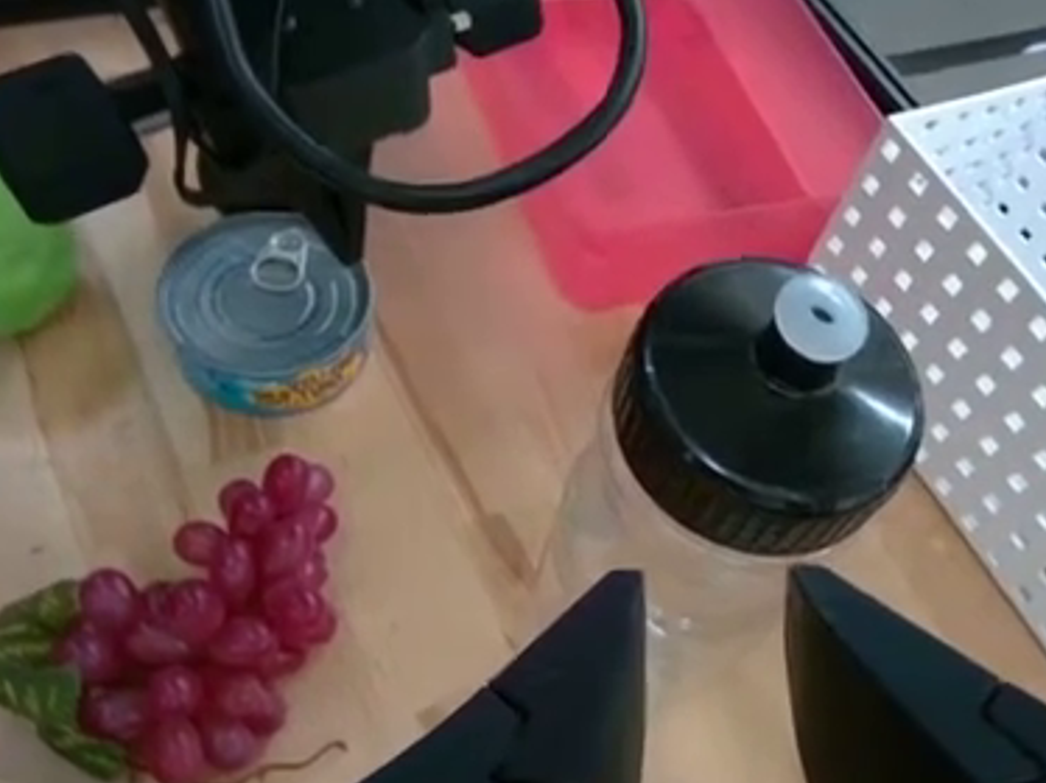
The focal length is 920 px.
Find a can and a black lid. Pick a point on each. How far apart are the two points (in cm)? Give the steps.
Can: at (264, 300), depth: about 37.4 cm
Black lid: at (767, 384), depth: about 18.6 cm
Offset in the image plane: about 18.9 cm
Depth offset = 37.4 - 18.6 = 18.8 cm
Straight-line distance = sqrt(offset in the image plane^2 + depth offset^2) = sqrt(18.9^2 + 18.8^2) = 26.7 cm
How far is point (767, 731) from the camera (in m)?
0.369
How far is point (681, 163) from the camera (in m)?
0.520
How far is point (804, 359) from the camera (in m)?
0.175
